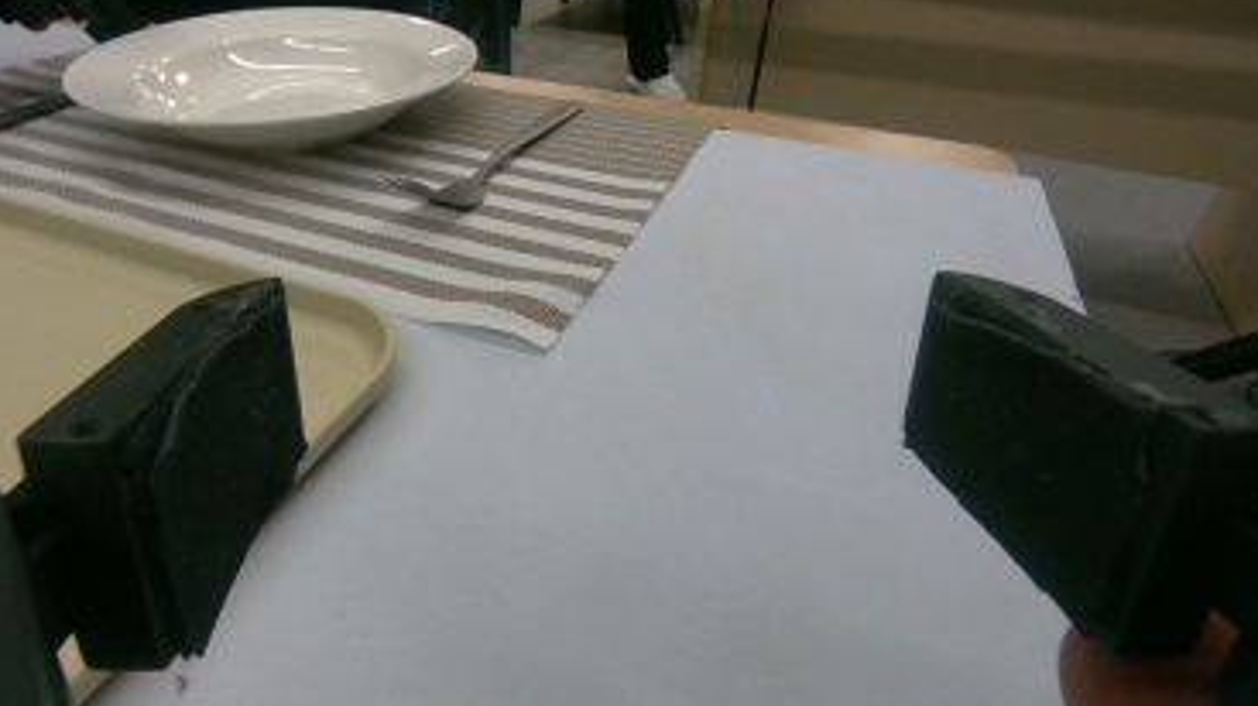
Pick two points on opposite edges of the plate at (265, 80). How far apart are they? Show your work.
Actual span ~ 19.8 cm
Edges: (66, 77), (457, 77)
Span in the image = 457 - 66 = 391 px
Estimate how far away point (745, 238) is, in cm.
32.2
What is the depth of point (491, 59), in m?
2.096
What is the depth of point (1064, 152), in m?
1.388
